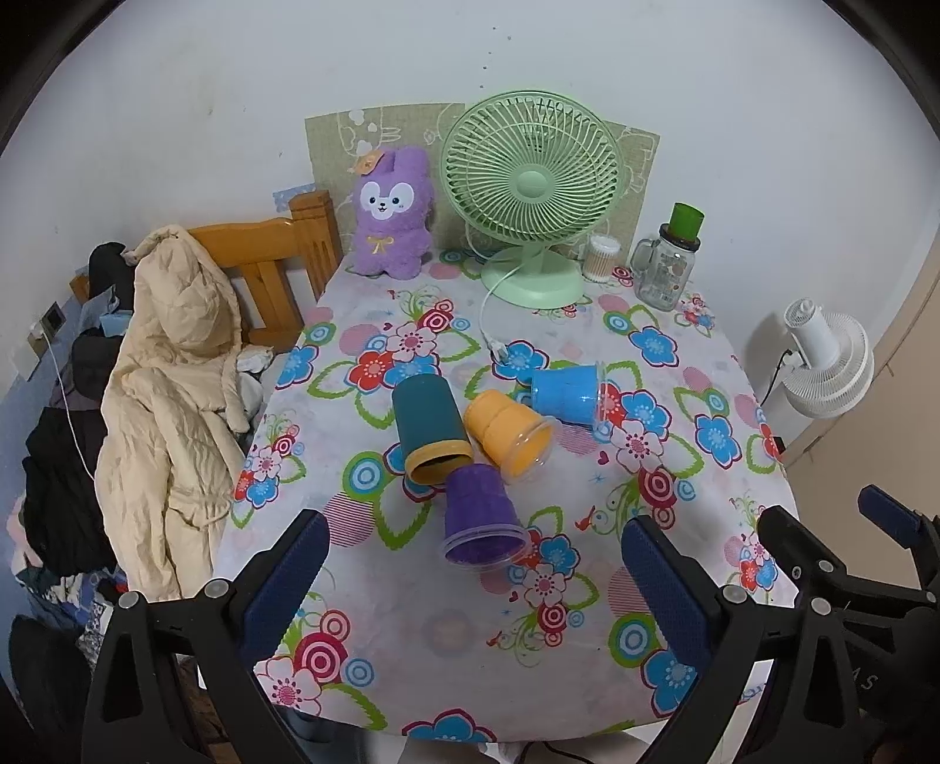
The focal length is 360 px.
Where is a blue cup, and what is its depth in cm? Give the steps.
Location: (570, 391)
Edges: (530, 397), (598, 397)
Span in pixels = 598 - 530 = 68 px
Physical span: about 7.2 cm
Distance from the camera = focal length * physical span / span in pixels = 360 * 7.2 / 68 = 38.1 cm
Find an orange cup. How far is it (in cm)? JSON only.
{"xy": [509, 432], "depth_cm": 32.6}
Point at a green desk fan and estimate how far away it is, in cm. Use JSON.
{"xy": [529, 194], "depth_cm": 35.8}
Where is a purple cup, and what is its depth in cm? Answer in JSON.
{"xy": [479, 518], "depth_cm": 27.2}
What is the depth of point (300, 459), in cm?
37.4
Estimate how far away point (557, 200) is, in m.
0.360
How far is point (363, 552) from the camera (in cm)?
31.7
